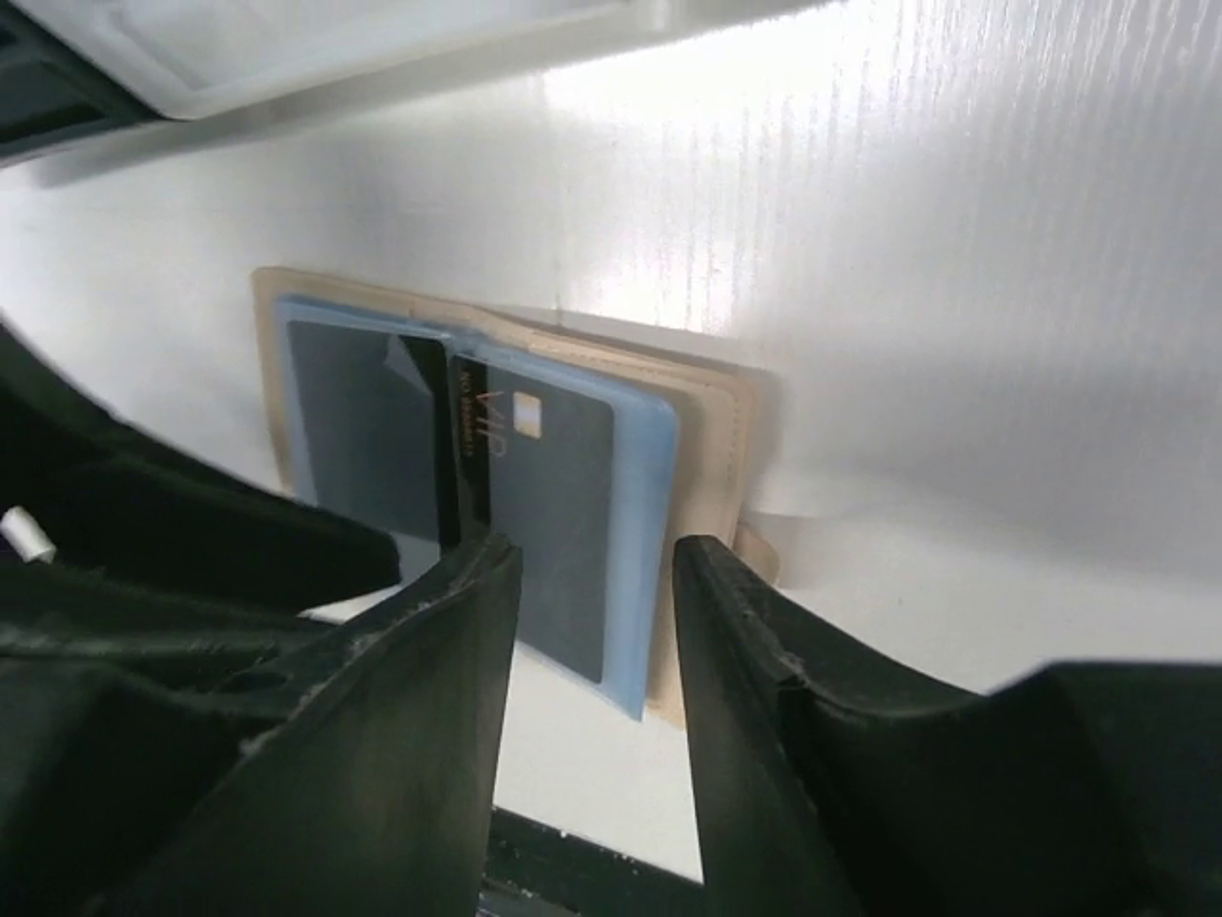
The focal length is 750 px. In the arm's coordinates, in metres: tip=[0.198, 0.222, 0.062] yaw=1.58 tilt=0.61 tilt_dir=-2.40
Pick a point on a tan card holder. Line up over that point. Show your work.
Tan card holder: at (715, 402)
Where the gripper would land: (672, 461)
Gap right in the image ≈ 0.008 m
Gap up in the image ≈ 0.016 m
Image right, in the arm's axes = (cos(yaw), sin(yaw)) = (cos(1.58), sin(1.58)) = (-0.009, 1.000)
Image up, in the arm's axes = (-sin(yaw), cos(yaw)) = (-1.000, -0.009)
Move = gap right * image right + gap up * image up = 0.008 * (-0.009, 1.000) + 0.016 * (-1.000, -0.009) = (-0.016, 0.008) m
Goal = tip + move = (0.198, 0.222) + (-0.016, 0.008) = (0.182, 0.230) m
Length of the move = sqrt((-0.016)^2 + 0.008^2) = 0.018 m
Already lined up (within 0.02 m)? 0.018 < 0.02, so yes
